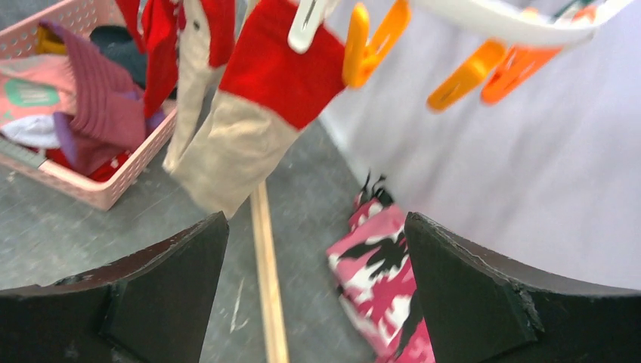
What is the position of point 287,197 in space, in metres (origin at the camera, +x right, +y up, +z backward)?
(-0.053, -0.024, -0.551)

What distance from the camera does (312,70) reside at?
0.781ft

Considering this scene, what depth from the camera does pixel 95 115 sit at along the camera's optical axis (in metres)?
0.383

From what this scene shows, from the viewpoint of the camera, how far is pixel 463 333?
0.090m

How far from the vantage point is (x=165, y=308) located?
8.9cm

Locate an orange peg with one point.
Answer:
(373, 41)

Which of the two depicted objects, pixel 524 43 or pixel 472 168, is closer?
pixel 524 43

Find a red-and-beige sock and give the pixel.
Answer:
(250,122)

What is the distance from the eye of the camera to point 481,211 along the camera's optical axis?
505mm

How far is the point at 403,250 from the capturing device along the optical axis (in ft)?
1.682

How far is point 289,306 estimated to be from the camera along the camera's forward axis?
1.511 ft

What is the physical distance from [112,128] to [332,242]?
0.355 m

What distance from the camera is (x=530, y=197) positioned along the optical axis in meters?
0.448

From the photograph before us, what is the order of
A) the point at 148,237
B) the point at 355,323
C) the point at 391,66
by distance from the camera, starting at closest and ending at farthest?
the point at 148,237
the point at 355,323
the point at 391,66

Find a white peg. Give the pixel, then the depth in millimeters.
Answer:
(310, 23), 203 millimeters

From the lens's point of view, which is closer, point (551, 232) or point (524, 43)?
point (524, 43)

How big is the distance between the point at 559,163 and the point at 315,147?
38.7 centimetres

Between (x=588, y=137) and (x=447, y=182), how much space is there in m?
0.193

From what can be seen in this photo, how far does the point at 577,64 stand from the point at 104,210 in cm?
60.1

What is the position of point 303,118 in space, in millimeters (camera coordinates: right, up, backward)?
(-13, 53, -268)
